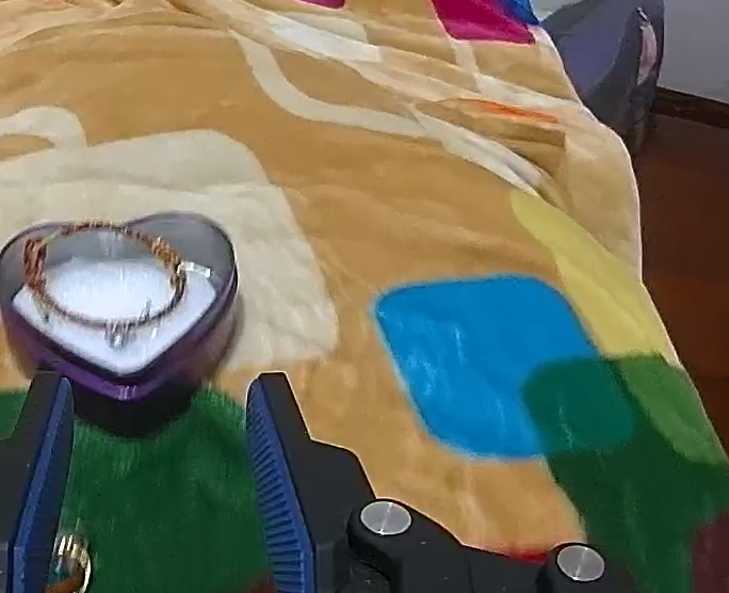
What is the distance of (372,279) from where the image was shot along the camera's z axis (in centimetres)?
31.3

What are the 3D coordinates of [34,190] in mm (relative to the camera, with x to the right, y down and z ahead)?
(-175, -56, 317)

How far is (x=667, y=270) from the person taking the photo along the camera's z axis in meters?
1.30

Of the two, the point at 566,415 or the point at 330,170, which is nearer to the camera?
the point at 566,415

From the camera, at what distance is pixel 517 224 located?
0.36 m

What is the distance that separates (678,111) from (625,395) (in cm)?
171.7

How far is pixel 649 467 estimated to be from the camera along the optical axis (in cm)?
26.8

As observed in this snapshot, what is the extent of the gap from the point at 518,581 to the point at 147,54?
38.7 centimetres

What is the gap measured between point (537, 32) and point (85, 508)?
657 mm

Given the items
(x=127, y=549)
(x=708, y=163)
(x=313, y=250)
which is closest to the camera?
(x=127, y=549)

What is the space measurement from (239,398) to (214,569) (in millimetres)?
70

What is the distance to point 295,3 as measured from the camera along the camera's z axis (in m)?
0.67

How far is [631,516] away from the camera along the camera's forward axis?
0.25 metres

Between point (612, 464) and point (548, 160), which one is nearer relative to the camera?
point (612, 464)

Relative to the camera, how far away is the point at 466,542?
219 millimetres

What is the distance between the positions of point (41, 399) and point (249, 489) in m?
0.13

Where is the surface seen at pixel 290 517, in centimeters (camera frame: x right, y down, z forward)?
(-0.9, 3.1, 8.9)

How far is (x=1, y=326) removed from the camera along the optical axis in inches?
9.92

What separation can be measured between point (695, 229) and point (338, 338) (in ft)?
4.58

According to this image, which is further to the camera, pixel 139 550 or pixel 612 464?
pixel 612 464

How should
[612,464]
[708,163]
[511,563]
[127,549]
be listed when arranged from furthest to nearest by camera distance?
1. [708,163]
2. [612,464]
3. [127,549]
4. [511,563]

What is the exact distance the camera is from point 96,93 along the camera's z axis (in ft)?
1.17

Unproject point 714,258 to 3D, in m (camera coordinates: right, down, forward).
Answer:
(0.821, -0.061, 1.361)
